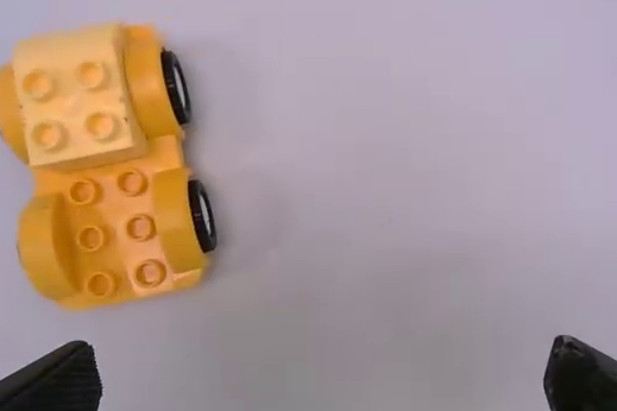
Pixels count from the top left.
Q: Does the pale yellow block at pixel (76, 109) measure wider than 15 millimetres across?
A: yes
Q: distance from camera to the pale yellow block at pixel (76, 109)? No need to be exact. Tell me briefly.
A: Maybe 142 millimetres.
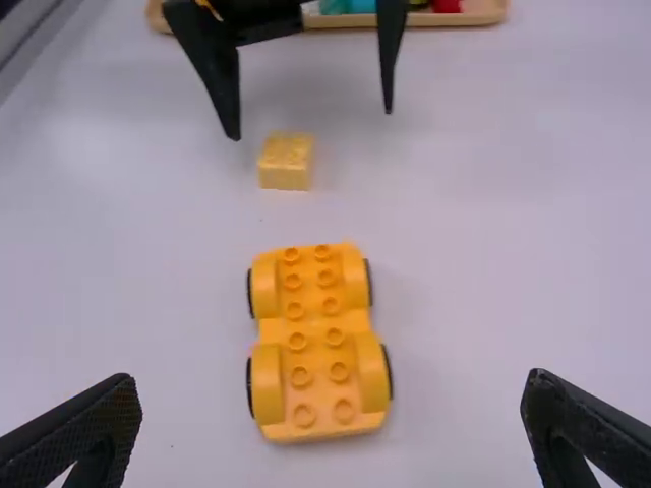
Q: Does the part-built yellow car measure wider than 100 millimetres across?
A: no
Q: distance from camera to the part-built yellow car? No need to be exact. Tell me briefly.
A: Maybe 173 millimetres.
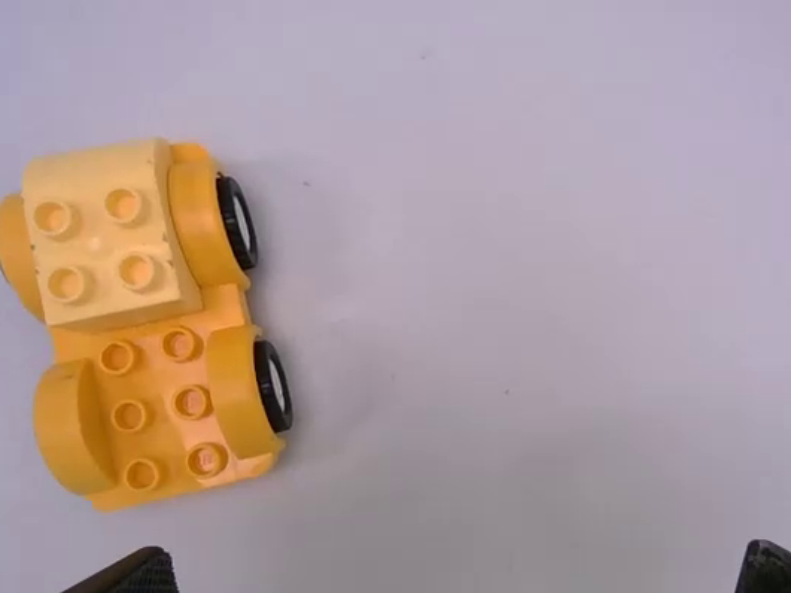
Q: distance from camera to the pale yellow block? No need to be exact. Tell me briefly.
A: Maybe 138 millimetres.
